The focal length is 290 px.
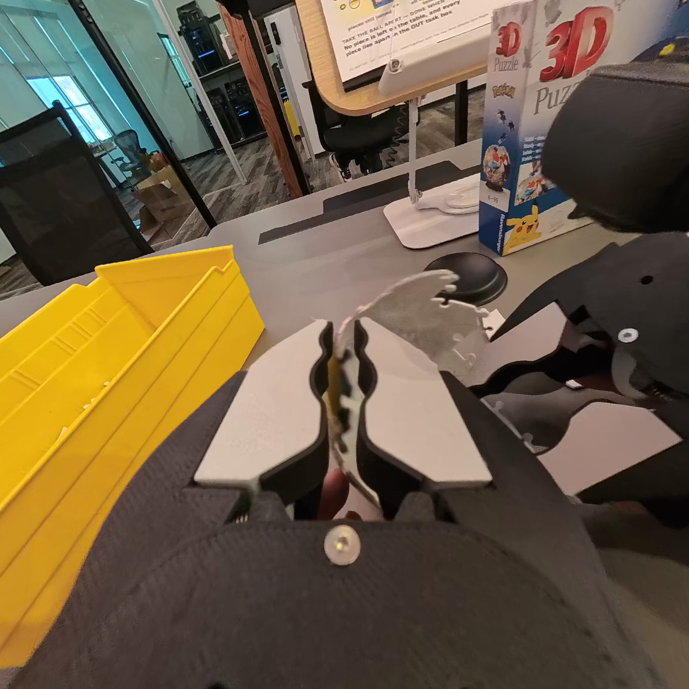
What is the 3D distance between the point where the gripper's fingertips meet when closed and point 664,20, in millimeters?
330

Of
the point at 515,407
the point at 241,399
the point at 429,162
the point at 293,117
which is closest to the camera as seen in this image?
the point at 241,399

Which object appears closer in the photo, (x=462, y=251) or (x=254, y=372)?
(x=254, y=372)

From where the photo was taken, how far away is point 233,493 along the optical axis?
61mm

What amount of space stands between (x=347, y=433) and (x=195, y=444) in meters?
0.081

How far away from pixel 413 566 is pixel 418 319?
0.464 ft

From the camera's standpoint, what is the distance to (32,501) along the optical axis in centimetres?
15.0

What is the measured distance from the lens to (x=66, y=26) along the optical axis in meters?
4.331

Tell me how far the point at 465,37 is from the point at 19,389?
541mm

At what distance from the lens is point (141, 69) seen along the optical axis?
4.185 meters

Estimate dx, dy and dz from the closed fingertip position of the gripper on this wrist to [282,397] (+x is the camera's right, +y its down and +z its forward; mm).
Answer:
(-18, 26, -59)

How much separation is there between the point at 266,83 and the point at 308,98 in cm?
207.4

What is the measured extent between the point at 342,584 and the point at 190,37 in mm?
7356

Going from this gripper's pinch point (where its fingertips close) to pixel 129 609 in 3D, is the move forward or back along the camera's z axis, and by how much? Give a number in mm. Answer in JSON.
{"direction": "back", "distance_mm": 101}

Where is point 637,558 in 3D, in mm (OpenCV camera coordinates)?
(143, 104, 141)

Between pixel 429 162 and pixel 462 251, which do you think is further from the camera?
pixel 429 162

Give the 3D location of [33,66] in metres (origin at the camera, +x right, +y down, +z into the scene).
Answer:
(-4.535, -4.054, 4.216)

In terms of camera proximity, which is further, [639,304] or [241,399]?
[639,304]

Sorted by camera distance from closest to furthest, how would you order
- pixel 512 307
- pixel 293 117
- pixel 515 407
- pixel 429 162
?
pixel 515 407 < pixel 512 307 < pixel 429 162 < pixel 293 117

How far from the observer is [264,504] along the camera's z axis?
0.058 m

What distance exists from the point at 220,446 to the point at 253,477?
0.013m

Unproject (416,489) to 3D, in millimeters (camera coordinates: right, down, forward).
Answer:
(16, 32, 64)

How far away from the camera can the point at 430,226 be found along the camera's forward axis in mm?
401

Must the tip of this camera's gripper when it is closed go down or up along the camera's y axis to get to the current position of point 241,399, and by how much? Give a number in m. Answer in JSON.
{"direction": "down", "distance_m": 0.026}

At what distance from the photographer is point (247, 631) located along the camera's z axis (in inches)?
1.58

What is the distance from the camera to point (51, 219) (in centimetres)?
90.9

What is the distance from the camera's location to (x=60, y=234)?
3.035 ft
